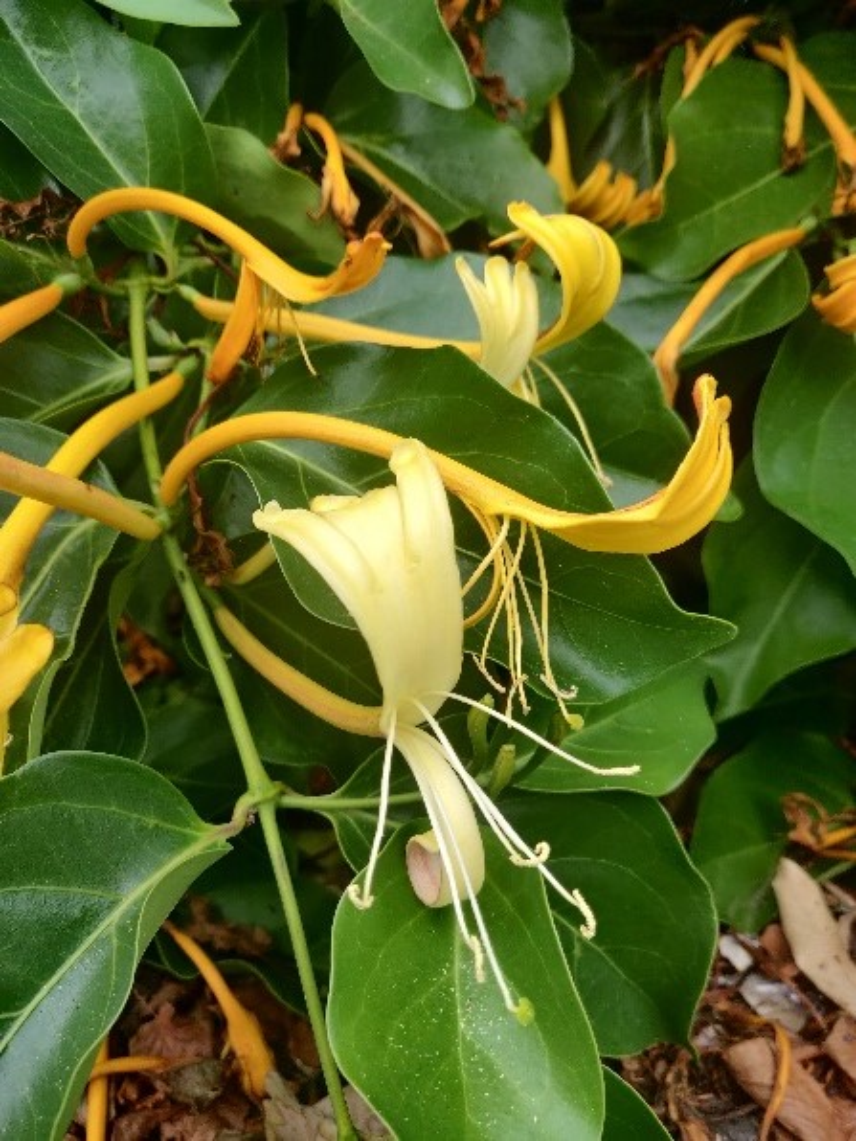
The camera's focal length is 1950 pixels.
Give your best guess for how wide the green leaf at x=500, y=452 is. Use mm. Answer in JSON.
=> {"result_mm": 36}
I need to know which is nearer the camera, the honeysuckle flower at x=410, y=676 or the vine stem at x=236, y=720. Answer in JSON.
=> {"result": "honeysuckle flower"}
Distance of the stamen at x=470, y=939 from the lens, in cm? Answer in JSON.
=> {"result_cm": 20.2}
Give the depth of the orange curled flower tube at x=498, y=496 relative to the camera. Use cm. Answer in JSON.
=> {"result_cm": 18.8}
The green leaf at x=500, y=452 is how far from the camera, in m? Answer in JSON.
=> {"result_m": 0.211}
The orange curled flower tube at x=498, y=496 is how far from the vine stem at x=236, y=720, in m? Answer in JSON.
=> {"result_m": 0.056}
